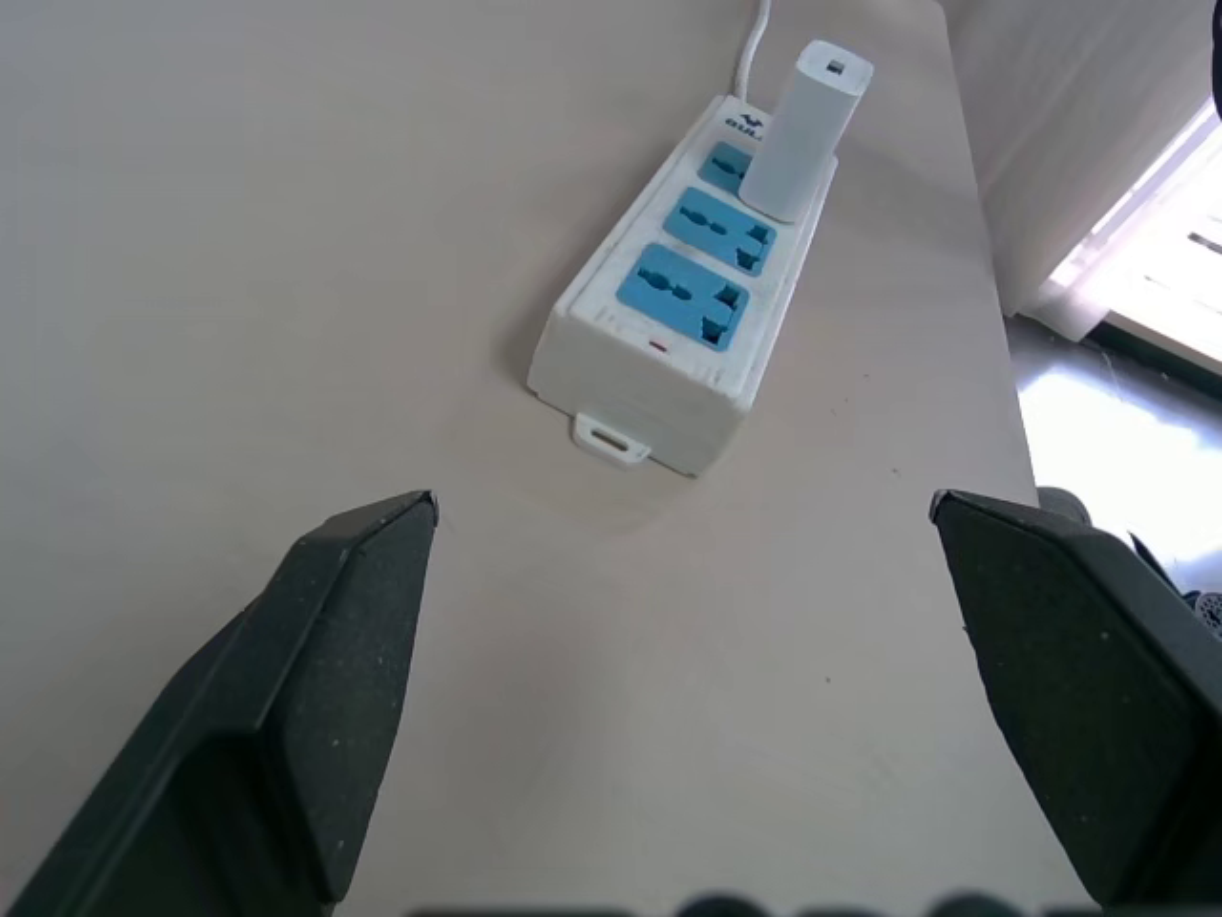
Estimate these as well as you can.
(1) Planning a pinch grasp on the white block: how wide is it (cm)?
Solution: I'd say 2.1 centimeters.
